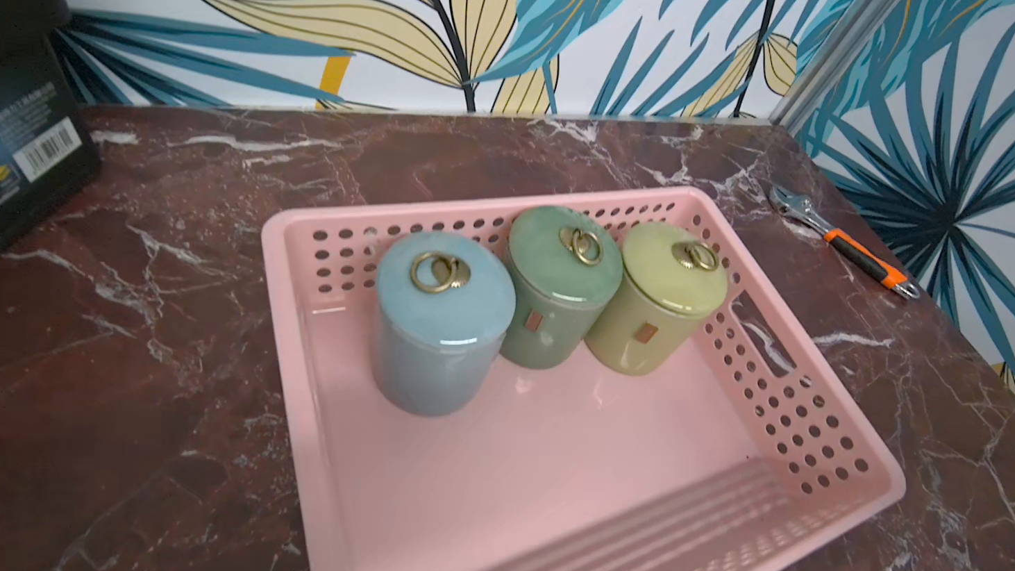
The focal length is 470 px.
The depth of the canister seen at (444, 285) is 25.0 cm.
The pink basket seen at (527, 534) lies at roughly 29.3 cm from the camera.
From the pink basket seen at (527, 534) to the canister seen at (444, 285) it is 15.5 cm.
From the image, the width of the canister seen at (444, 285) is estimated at 7.0 cm.
